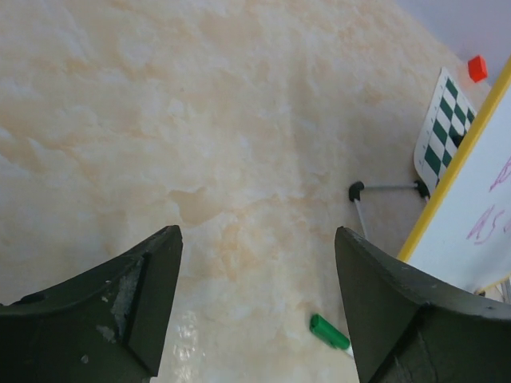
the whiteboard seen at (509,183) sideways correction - right: 204 millimetres
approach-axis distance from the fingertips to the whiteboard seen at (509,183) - 101 millimetres
